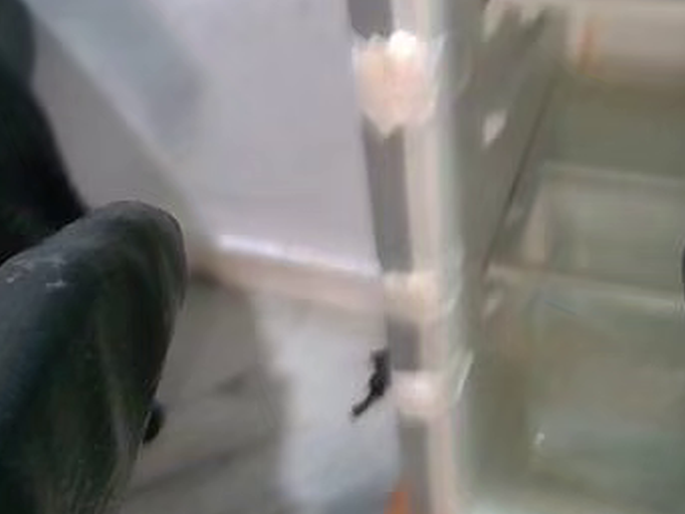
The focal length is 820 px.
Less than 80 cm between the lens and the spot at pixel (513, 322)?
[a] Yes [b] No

a

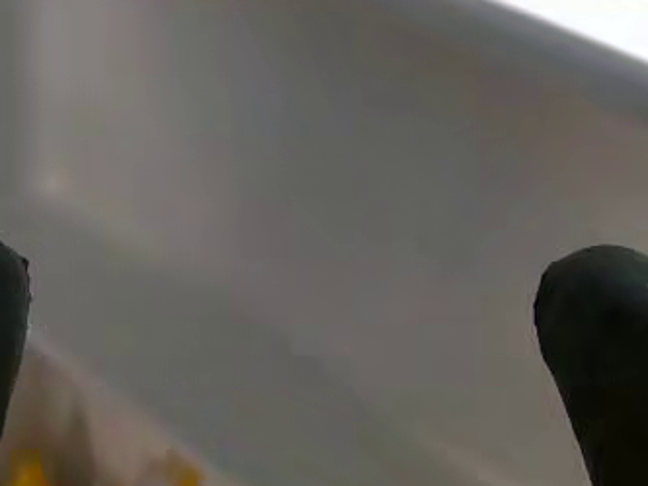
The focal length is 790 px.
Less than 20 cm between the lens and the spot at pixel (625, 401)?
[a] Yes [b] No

a

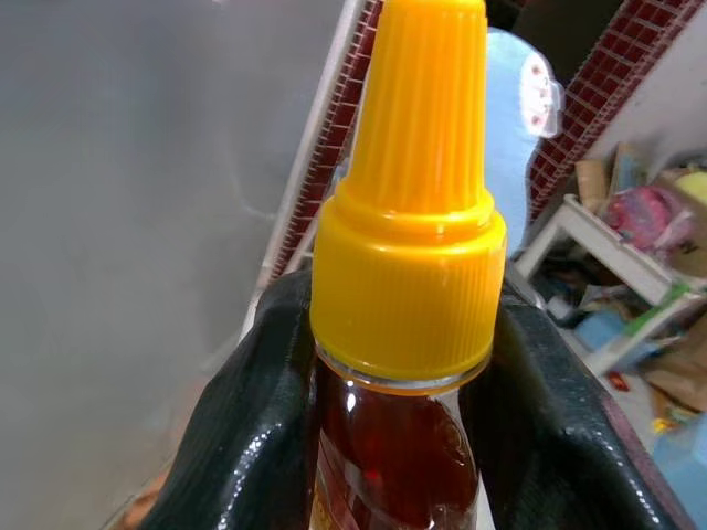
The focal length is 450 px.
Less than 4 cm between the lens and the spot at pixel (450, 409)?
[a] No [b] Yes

a

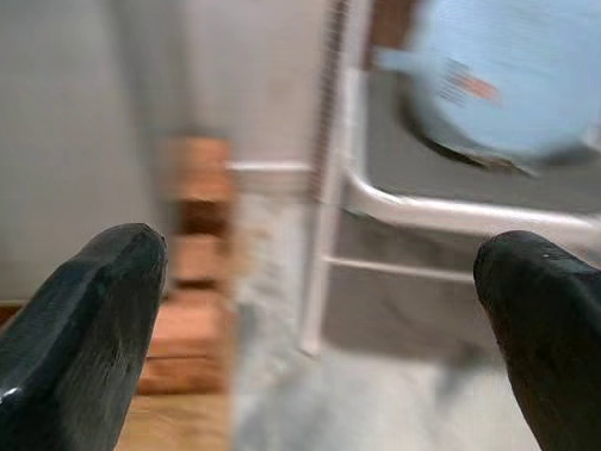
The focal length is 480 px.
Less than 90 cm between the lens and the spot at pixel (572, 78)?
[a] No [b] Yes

b

